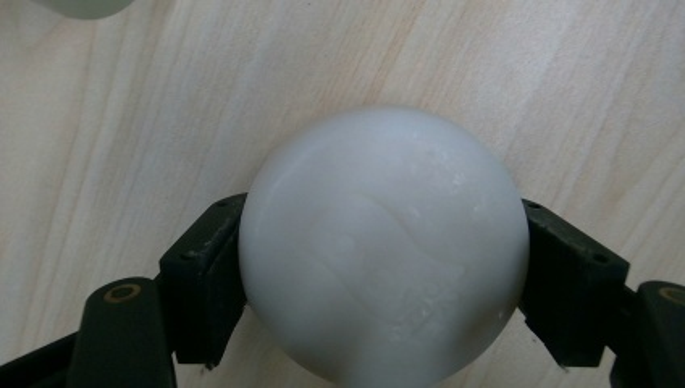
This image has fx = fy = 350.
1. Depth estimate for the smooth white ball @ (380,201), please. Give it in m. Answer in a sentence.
From where the picture was taken, the smooth white ball @ (380,201) is about 0.069 m away.
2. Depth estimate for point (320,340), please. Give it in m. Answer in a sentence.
From where the picture was taken, point (320,340) is about 0.074 m away.
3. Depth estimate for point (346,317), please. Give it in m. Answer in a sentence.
From where the picture was taken, point (346,317) is about 0.072 m away.
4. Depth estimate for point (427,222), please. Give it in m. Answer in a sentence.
From where the picture was taken, point (427,222) is about 0.069 m away.
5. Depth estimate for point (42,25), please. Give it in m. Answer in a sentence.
From where the picture was taken, point (42,25) is about 0.102 m away.
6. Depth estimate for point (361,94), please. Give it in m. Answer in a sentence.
From where the picture was taken, point (361,94) is about 0.104 m away.
